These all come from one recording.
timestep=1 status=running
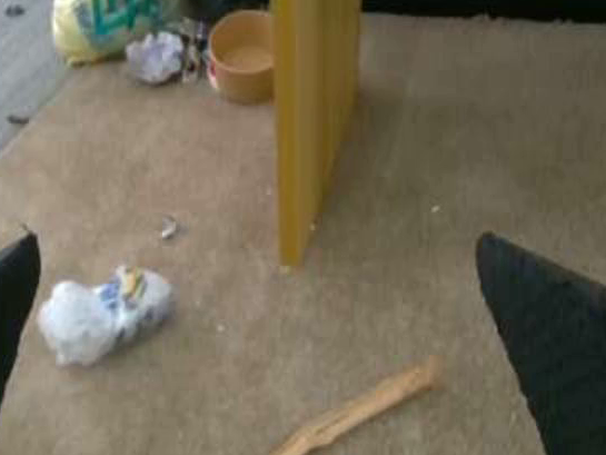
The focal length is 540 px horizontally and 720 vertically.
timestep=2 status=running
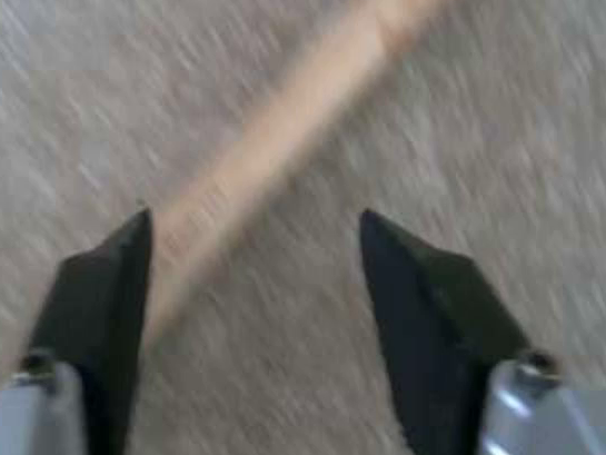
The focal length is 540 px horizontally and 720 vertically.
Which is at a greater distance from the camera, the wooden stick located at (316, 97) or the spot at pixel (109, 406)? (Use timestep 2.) The wooden stick located at (316, 97)
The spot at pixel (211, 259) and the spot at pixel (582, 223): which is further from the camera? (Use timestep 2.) The spot at pixel (582, 223)
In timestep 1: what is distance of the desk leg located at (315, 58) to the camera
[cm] Approximately 63.7 centimeters
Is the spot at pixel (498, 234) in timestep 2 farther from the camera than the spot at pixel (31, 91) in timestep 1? No
